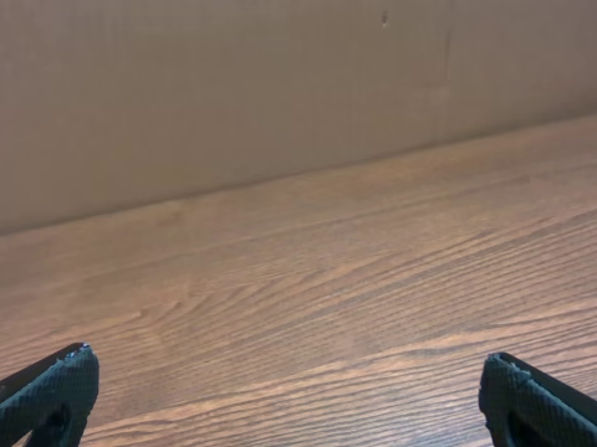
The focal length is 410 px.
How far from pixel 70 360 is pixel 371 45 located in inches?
22.05

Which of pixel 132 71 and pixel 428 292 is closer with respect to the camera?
pixel 428 292

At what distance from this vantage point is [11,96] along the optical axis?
0.50m

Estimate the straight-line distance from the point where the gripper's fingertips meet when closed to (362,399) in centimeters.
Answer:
20.8

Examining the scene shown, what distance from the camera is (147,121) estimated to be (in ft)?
1.79

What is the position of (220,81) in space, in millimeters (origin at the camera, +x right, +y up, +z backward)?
(-103, 189, -536)

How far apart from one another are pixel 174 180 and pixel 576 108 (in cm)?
67.2

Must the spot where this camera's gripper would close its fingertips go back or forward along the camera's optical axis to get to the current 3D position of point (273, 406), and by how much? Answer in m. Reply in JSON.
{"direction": "forward", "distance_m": 0.187}

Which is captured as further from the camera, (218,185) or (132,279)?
(218,185)

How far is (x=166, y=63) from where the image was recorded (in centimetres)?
51.0

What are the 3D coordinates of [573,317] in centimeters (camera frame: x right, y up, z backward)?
(21.5, -7.3, -31.6)

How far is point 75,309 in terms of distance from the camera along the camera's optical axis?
1.334ft

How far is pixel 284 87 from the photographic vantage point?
557 millimetres

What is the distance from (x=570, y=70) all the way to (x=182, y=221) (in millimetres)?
644

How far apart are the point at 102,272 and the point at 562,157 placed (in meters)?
0.62

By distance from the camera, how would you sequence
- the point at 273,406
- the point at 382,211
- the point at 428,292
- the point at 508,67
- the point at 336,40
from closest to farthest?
the point at 273,406
the point at 428,292
the point at 382,211
the point at 336,40
the point at 508,67

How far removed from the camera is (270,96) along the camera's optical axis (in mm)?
559

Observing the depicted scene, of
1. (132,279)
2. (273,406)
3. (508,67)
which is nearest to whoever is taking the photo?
(273,406)

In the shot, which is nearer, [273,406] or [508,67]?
[273,406]

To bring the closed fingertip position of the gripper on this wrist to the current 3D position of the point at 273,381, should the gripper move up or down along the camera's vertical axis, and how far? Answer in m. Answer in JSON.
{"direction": "down", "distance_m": 0.084}

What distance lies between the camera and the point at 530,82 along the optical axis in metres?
0.64

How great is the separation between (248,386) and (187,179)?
1.244 feet

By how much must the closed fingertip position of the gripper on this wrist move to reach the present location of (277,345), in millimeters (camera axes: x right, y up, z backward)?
(-14, -66, -235)

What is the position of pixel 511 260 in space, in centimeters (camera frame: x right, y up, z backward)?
(20.4, -3.5, -38.7)

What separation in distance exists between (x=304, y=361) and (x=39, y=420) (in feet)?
0.83

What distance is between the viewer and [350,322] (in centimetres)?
34.3

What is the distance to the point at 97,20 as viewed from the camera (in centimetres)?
46.9
